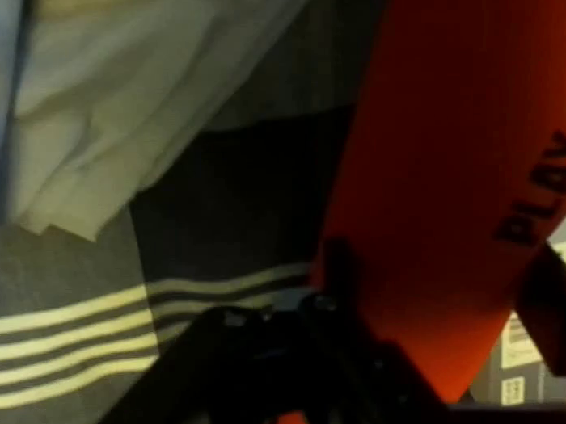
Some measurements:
Give the pixel coordinates of the limp beige pillow case. Answer: (123,40)
Tell me the distance between the spot at pixel (191,100) and the spot at pixel (158,140). Use cm. Round it. Answer: 2cm
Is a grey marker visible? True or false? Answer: False
